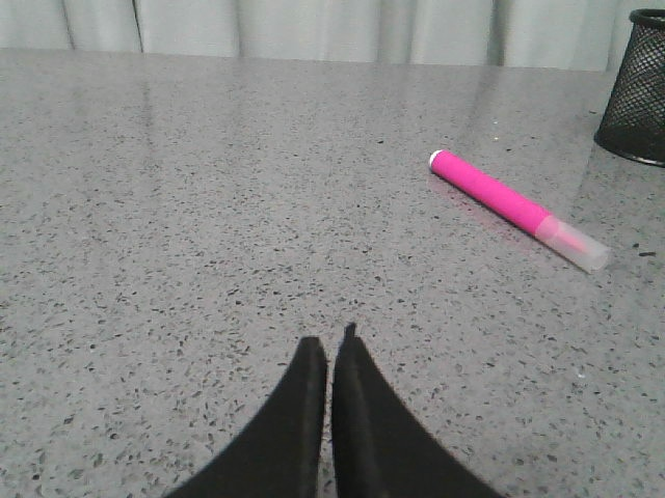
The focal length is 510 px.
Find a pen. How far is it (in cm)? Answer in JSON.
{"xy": [574, 244], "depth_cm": 26.3}
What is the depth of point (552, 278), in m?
0.253
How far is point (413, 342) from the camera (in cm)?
20.8
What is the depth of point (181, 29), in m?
0.563
